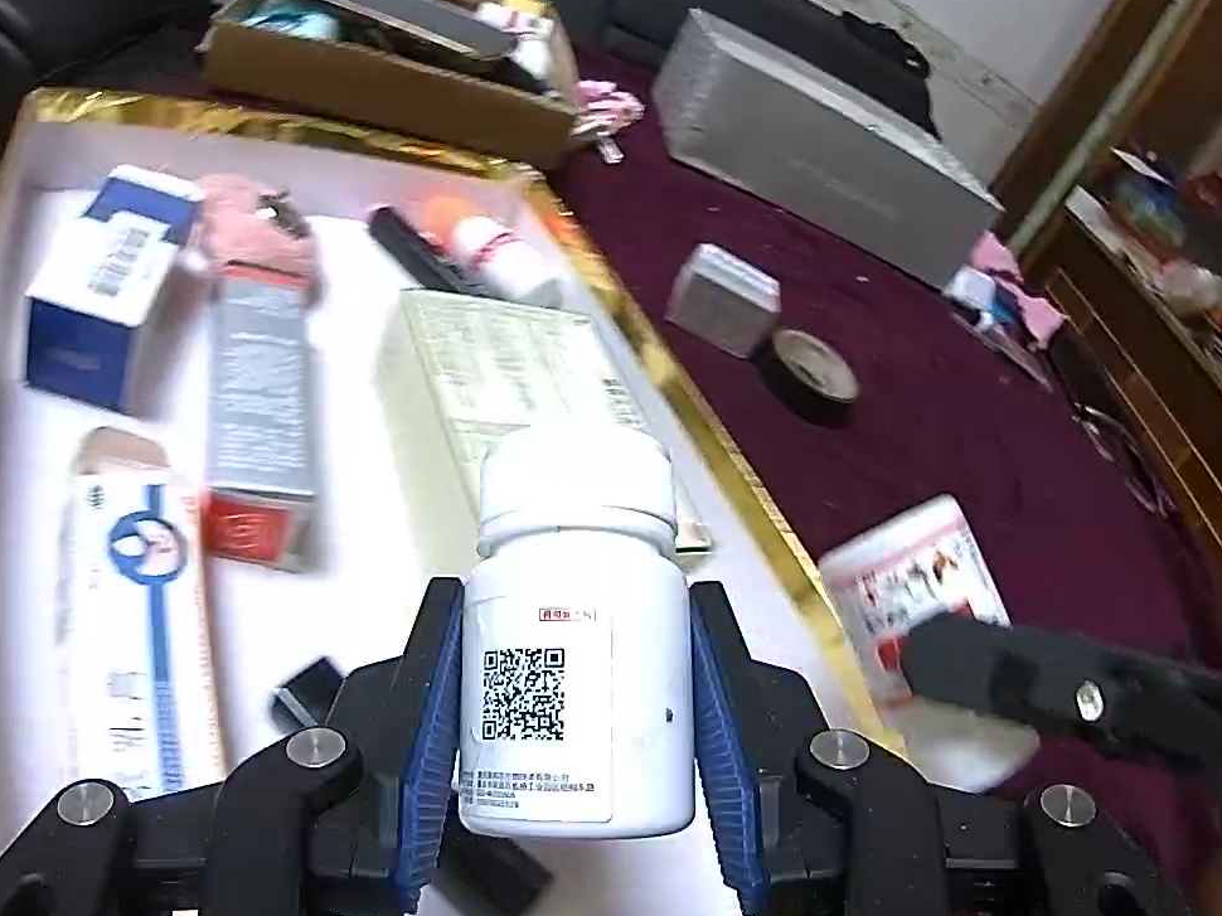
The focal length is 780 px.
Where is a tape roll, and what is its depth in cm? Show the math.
Position in the image: (801, 352)
Edge pixels: (768, 339), (851, 415)
Apparent size = sqrt((851 - 768)^2 + (415 - 339)^2) = 113 px
Actual size ≈ 5.9 cm
Depth = focal length * actual size / apparent size = 780 * 5.9 / 113 = 40.7 cm
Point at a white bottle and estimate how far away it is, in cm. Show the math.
Position in the image: (577, 635)
Edge pixels: (465, 630), (688, 630)
Apparent size = 688 - 465 = 223 px
Actual size ≈ 3.0 cm
Depth = focal length * actual size / apparent size = 780 * 3.0 / 223 = 10.5 cm
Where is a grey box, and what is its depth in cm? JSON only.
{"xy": [262, 413], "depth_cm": 19.3}
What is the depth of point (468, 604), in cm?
10.6
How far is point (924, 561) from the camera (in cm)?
14.6
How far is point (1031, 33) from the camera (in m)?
1.618
